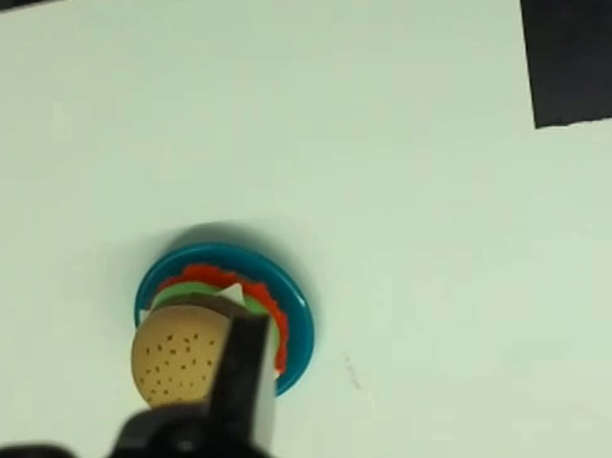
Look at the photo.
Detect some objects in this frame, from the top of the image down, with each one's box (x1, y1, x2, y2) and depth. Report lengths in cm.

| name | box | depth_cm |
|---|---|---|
| blue plate | [134, 242, 315, 396] | 47.3 |
| toy hamburger | [131, 242, 313, 407] | 44.1 |

